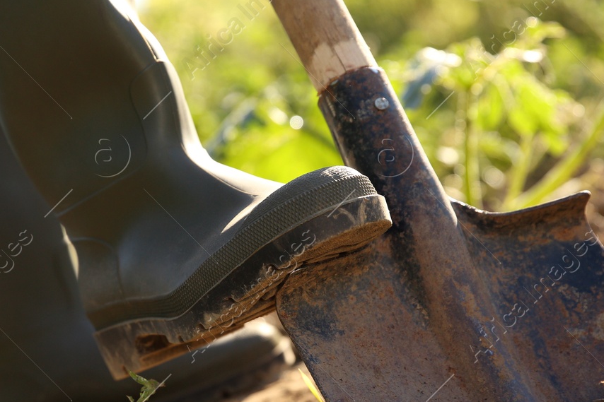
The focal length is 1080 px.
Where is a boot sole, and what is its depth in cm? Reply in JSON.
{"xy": [247, 285], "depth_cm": 67.5}
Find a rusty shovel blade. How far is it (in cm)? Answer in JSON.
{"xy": [457, 315], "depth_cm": 71.2}
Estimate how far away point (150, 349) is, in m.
0.760
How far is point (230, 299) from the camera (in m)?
0.680
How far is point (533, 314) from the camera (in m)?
0.744
